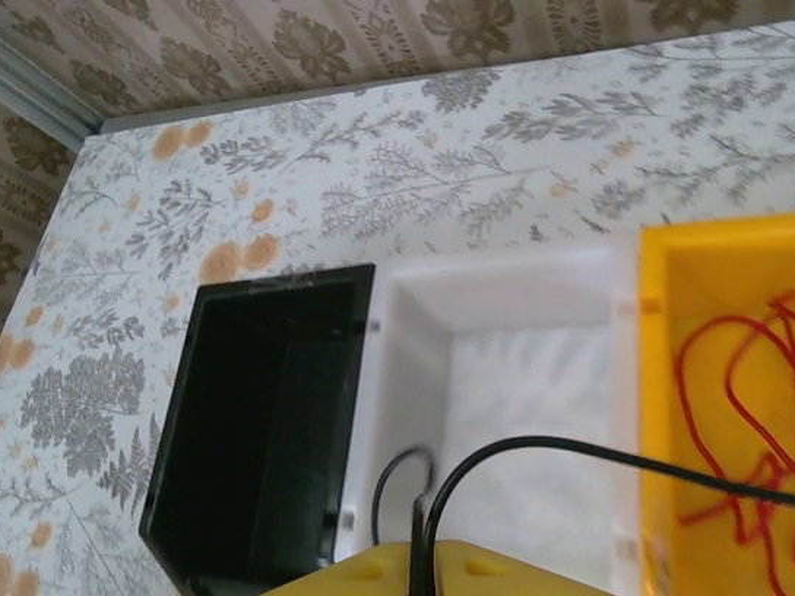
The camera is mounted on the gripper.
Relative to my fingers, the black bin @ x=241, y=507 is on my left.
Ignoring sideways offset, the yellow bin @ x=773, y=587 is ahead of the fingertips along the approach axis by 9.4 centimeters.
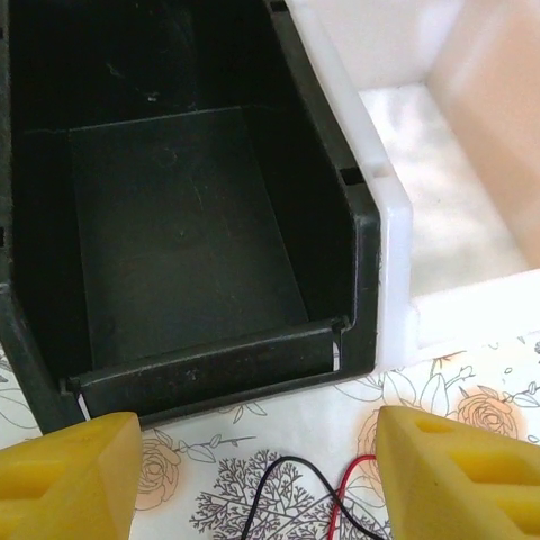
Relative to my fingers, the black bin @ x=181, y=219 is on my left.
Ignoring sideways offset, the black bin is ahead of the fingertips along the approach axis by 14.1 centimeters.
